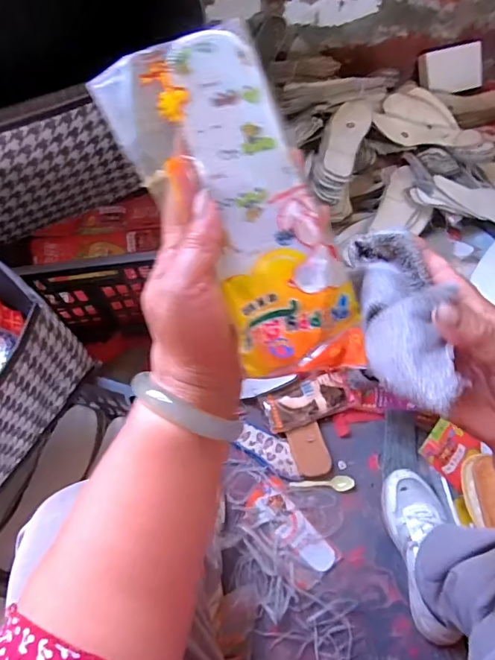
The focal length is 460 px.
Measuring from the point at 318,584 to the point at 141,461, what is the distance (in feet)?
1.950

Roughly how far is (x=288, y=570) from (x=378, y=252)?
59.7 cm

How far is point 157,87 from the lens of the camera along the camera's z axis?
0.242 metres

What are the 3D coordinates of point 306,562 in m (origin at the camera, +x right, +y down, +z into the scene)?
(0.095, 0.373, 0.738)

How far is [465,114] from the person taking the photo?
1.152 meters

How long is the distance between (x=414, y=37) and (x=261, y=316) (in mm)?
1179

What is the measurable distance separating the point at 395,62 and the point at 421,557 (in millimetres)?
1151

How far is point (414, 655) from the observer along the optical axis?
68.0 cm

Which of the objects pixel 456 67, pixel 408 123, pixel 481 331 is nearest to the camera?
pixel 481 331

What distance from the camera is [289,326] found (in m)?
0.281

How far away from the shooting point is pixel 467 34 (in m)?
1.195

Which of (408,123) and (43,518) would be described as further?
(408,123)

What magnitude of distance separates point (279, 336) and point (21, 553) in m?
0.248

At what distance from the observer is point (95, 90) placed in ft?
0.786

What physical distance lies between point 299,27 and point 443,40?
0.431 m

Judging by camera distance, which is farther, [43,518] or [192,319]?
[43,518]

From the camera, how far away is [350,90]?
0.891 m

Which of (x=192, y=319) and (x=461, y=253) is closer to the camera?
(x=192, y=319)

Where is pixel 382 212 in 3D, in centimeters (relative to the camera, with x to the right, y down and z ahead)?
(23.8, -20.6, 81.1)

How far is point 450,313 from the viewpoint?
0.244 m

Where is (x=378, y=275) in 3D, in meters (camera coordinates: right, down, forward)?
(0.082, -0.034, 0.290)

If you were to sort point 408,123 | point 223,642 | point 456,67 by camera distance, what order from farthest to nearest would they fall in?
point 456,67
point 408,123
point 223,642

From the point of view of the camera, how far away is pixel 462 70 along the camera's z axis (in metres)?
1.236
